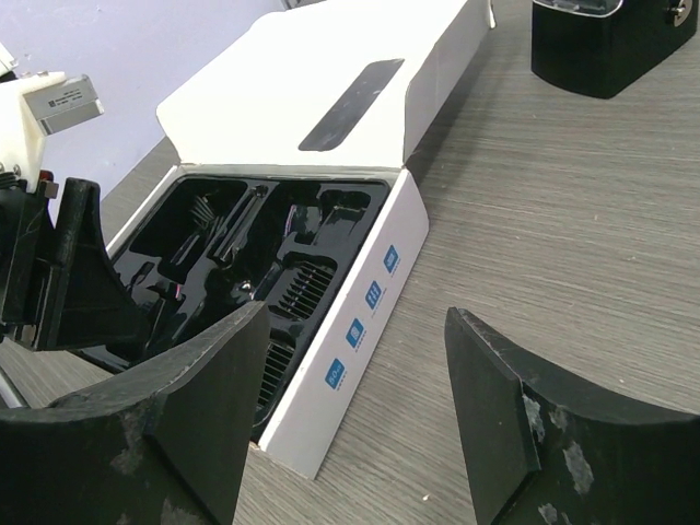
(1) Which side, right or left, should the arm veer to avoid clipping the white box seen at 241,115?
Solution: right
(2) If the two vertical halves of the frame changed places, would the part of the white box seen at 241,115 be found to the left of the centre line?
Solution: no
